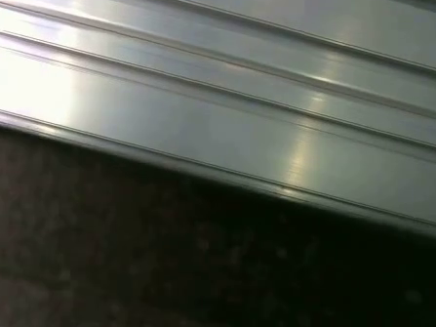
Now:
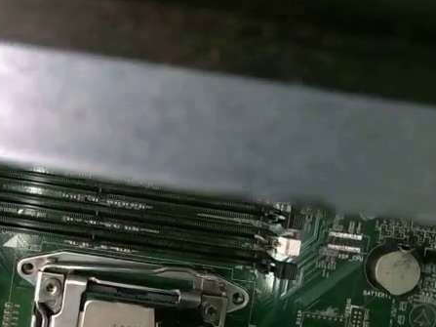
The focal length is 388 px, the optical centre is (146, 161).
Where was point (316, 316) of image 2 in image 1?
out of view
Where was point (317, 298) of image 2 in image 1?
out of view
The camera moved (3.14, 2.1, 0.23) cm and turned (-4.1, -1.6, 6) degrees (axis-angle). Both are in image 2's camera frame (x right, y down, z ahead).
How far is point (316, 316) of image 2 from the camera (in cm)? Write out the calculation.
Match in image 1: out of view, so can't triangulate
Depth: about 17.2 cm
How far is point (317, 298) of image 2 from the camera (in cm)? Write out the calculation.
Match in image 1: out of view, so can't triangulate
Depth: about 17.2 cm
